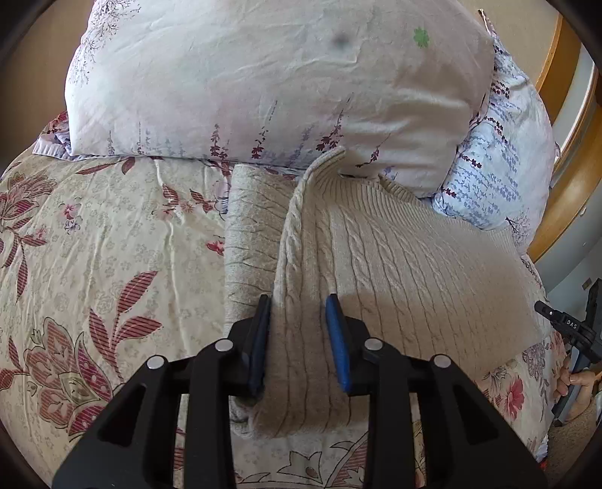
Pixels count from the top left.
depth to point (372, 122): 19 centimeters
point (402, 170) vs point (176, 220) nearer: Point (176, 220)
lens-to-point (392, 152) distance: 23 centimeters
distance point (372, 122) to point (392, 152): 5 centimeters
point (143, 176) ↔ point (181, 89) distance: 9 centimeters
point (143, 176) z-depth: 17 centimeters
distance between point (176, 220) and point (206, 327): 8 centimeters
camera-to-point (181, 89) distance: 13 centimeters
